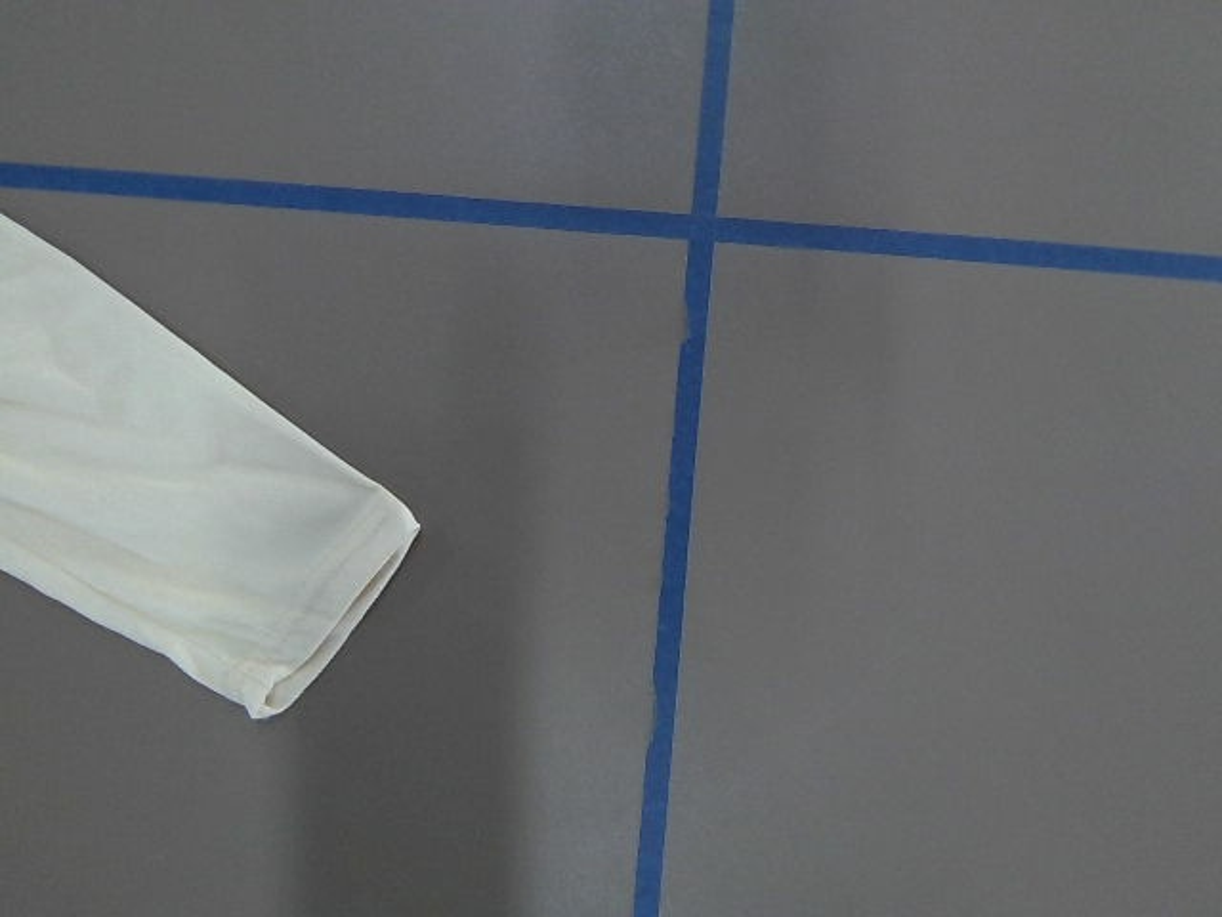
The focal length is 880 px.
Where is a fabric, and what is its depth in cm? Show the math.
Location: (167, 507)
Opposite edges: (50, 595), (217, 367)
Size in the image = sqrt((217 - 50)**2 + (595 - 367)**2) = 283 px
Real size ~ 11.0 cm
Depth = focal length * real size / size in the image = 880 * 11.0 / 283 = 34.2 cm
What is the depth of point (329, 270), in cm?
35.2
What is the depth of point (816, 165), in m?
0.351
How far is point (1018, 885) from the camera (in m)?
0.346
